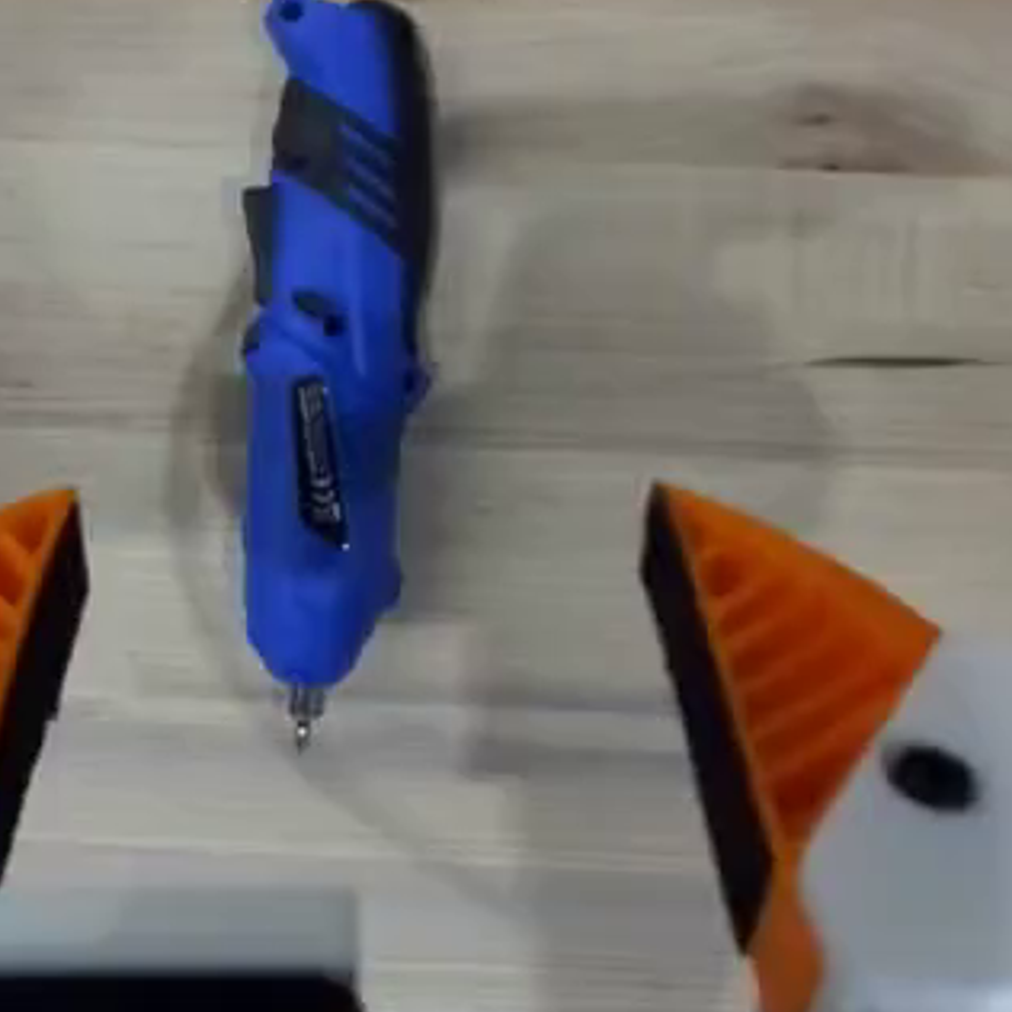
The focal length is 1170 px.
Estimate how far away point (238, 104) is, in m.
0.36
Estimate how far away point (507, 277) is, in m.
0.37
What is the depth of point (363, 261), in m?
0.33
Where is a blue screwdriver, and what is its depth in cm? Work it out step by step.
Position in the image: (341, 209)
Endpoints: (337, 4), (337, 683)
Size in the image = 683 - 4 = 679 px
Physical size ≈ 19.7 cm
Distance from the camera = focal length × physical size / size in the image = 1170 × 19.7 / 679 = 33.9 cm
